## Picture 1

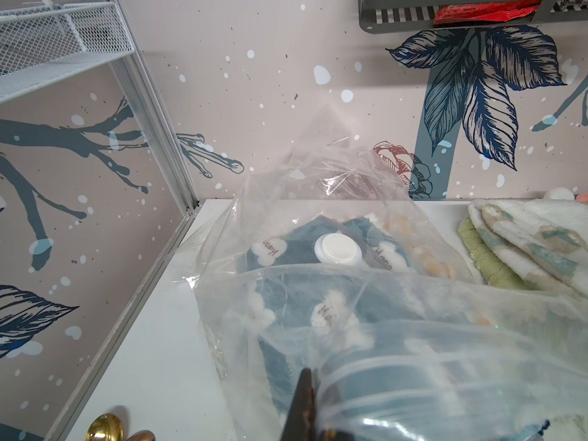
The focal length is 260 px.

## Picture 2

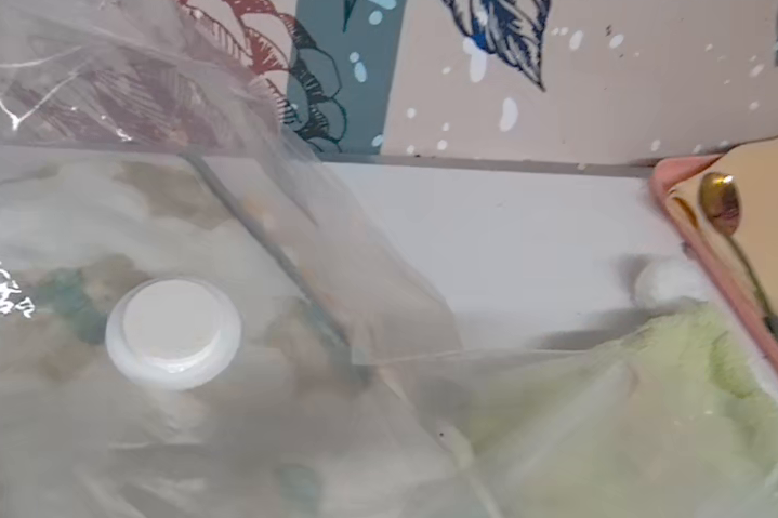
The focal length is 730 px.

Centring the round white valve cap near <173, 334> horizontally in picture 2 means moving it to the right.
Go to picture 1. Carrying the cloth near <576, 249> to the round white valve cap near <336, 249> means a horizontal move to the left in the frame.
